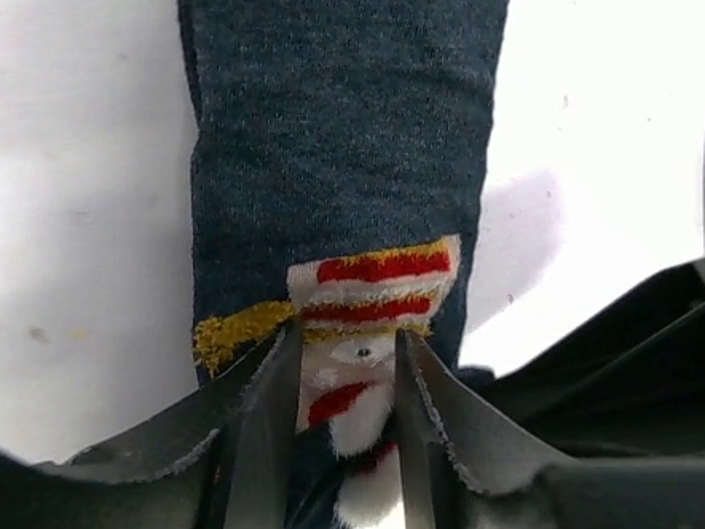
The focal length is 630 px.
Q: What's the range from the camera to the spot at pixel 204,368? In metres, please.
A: Its depth is about 0.137 m.
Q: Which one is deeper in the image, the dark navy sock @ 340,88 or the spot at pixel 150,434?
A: The dark navy sock @ 340,88 is the farther one.
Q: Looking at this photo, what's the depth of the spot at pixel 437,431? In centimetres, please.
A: 8.7 cm or so.
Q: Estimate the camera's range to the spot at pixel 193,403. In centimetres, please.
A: Looks like 9.7 cm.
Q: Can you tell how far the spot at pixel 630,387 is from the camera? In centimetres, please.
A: Around 11.4 cm.
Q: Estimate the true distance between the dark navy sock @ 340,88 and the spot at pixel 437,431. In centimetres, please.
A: Around 7.5 cm.
